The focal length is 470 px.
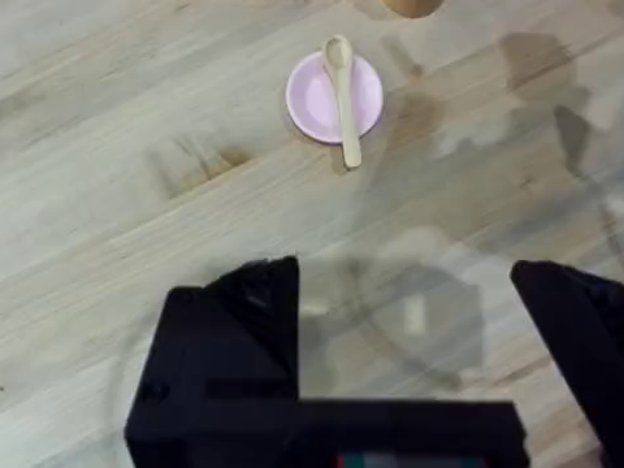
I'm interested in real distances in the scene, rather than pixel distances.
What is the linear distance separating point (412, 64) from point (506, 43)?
8.4 cm

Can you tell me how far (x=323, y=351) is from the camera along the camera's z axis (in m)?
0.373

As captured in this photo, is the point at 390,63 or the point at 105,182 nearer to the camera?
the point at 105,182

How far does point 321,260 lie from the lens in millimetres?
382

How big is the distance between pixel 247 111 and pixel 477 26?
0.696ft

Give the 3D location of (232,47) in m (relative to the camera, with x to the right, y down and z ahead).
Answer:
(-0.068, -0.158, 0.401)

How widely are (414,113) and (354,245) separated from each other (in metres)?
0.123

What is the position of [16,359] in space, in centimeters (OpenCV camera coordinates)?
(-22.9, 9.7, 36.0)

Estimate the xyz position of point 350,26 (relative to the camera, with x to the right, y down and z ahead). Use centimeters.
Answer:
(3.3, -17.8, 40.9)

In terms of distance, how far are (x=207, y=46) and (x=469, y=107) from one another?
0.228 meters

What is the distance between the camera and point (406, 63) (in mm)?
407

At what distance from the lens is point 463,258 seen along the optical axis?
0.388 metres

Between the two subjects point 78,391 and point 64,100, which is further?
point 64,100

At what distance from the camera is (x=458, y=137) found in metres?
0.401

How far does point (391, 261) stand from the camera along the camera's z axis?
385 millimetres

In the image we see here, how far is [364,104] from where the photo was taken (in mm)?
393

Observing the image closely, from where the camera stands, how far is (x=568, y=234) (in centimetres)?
39.5

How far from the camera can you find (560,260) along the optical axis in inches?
15.41

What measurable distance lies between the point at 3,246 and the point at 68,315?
77 millimetres

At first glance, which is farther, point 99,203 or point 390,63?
point 390,63

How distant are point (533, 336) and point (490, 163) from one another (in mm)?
145
